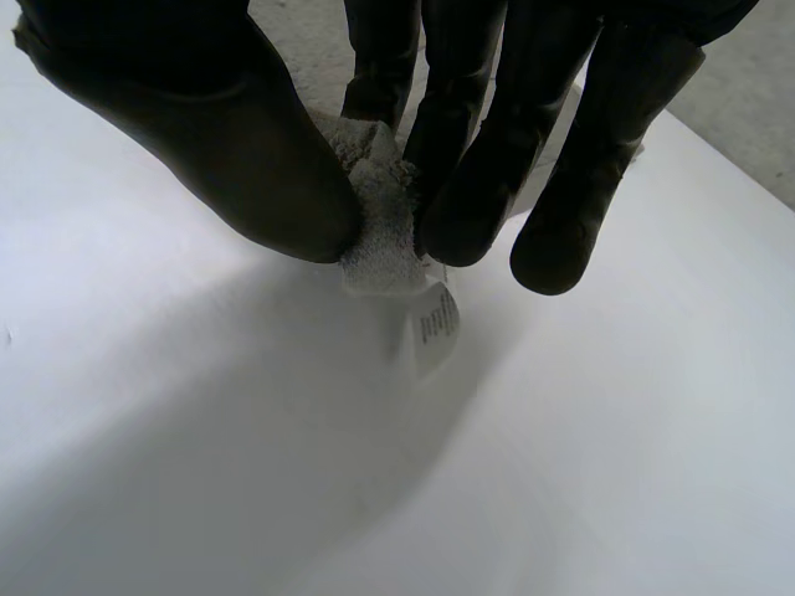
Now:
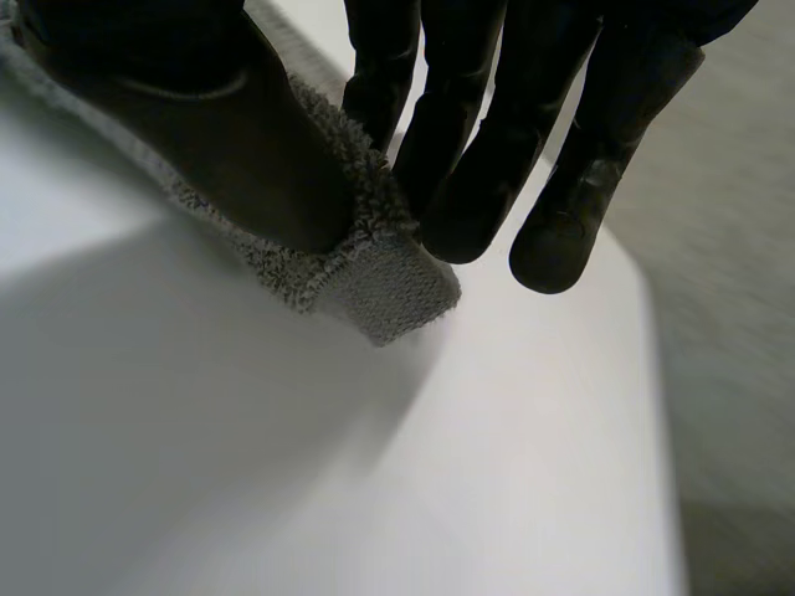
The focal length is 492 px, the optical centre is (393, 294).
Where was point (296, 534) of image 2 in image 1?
out of view
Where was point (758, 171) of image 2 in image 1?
out of view
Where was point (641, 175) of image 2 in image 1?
out of view
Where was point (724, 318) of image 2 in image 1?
out of view
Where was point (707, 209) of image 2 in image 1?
out of view
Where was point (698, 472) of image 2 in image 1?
out of view
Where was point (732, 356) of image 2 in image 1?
out of view
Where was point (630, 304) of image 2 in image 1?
out of view
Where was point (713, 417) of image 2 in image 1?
out of view
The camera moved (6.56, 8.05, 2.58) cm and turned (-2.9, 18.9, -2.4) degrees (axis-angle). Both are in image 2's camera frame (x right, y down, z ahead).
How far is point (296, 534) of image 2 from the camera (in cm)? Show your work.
In image 1: out of view, so can't triangulate
Estimated depth: about 13.0 cm
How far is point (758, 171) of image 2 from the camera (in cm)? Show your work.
In image 1: out of view, so can't triangulate
Estimated depth: about 53.5 cm
